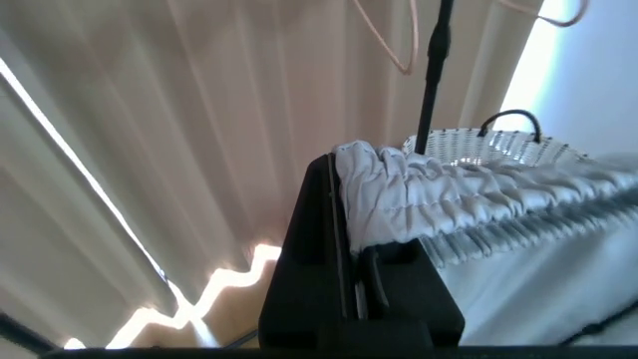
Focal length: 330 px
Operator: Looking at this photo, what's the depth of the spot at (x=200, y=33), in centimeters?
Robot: It's 62.9 centimeters away.
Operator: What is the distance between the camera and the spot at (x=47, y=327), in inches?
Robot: Maybe 34.9 inches.
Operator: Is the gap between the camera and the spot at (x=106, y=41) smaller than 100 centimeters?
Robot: Yes.
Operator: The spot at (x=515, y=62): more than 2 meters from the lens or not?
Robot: No.
